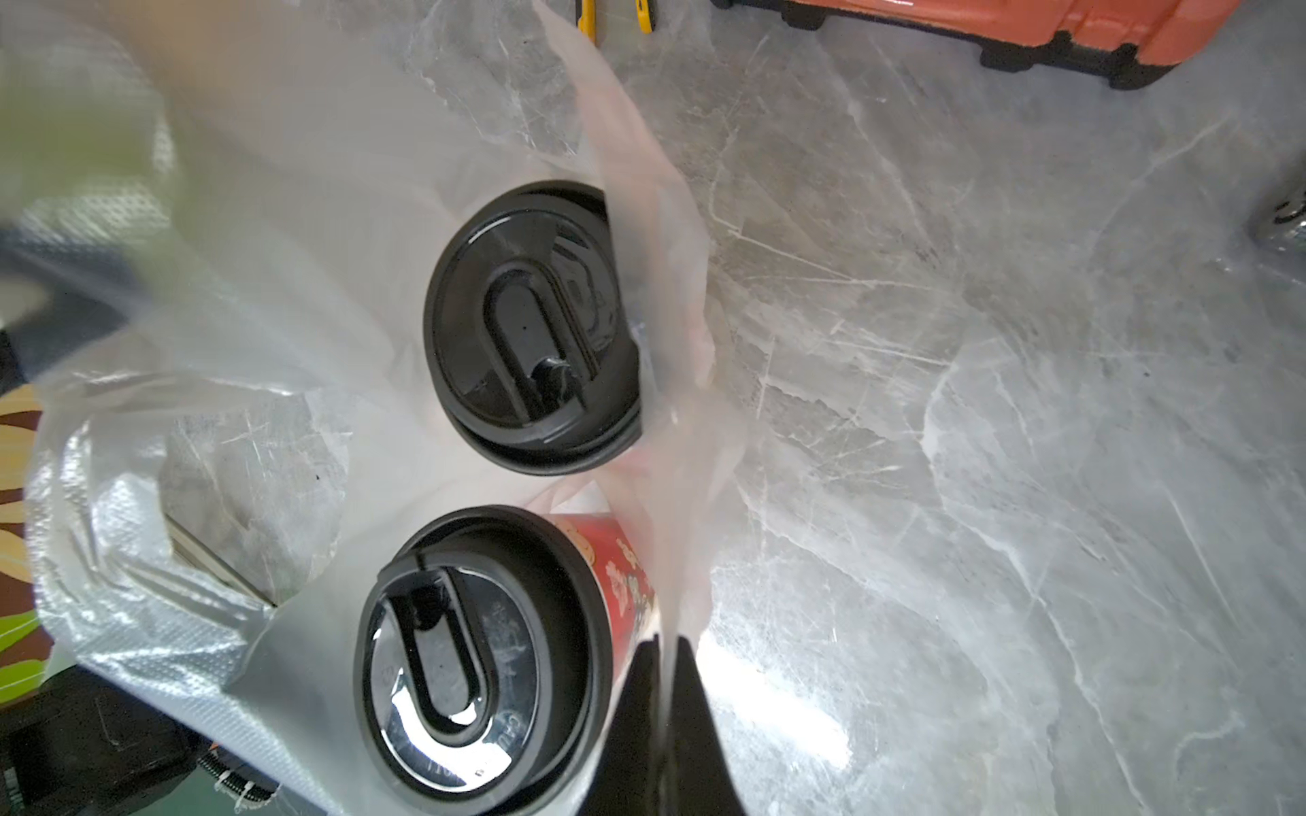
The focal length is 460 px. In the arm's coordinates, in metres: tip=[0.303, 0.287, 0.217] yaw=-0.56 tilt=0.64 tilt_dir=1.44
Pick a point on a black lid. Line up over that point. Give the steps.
Black lid: pixel (532, 358)
Where the gripper would land: (749, 529)
Offset right in the picture ≈ -0.042 m
Offset up in the picture ≈ 0.067 m
Picture right, in the arm's axes = (cos(yaw), sin(yaw)) = (cos(-0.56), sin(-0.56)) = (0.847, -0.531)
Picture up, in the arm's axes = (-sin(yaw), cos(yaw)) = (0.531, 0.847)
Move = offset right * picture right + offset up * picture up = -0.042 * (0.847, -0.531) + 0.067 * (0.531, 0.847) = (0.000, 0.079) m
Target = tip + move = (0.303, 0.287) + (0.000, 0.079) = (0.303, 0.366) m
Length of the move = sqrt(0.000^2 + 0.079^2) = 0.079 m
Lined up to begin with (within 0.02 m)? 0.079 >= 0.02, so no
